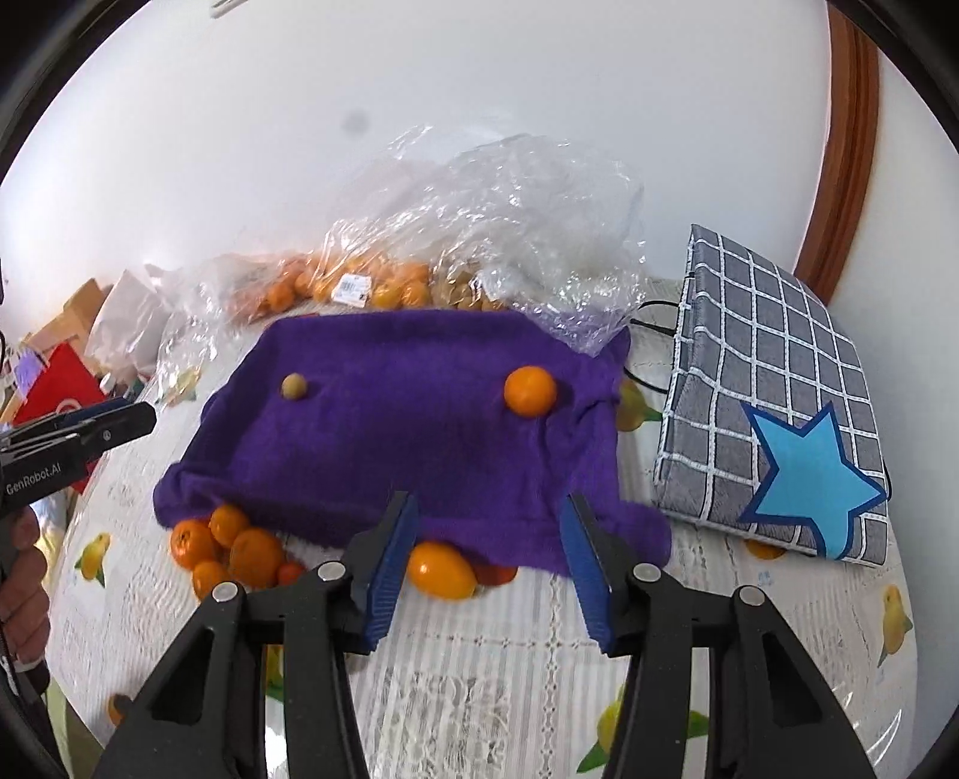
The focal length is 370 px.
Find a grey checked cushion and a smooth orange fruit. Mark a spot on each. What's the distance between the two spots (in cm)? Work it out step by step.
Grey checked cushion: pixel (757, 339), depth ≈ 27.7 cm
Smooth orange fruit: pixel (531, 388), depth ≈ 26.9 cm
Offset across the image ≈ 23.0 cm
Depth offset = 27.7 - 26.9 = 0.8 cm
Straight-line distance = √(offset across the image² + depth offset²) = √(23.0² + 0.8²) = 23.0 cm
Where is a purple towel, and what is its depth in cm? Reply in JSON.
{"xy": [404, 407], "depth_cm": 29.7}
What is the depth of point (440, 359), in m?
0.336
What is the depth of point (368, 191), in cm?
38.7
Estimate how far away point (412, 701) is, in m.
0.153
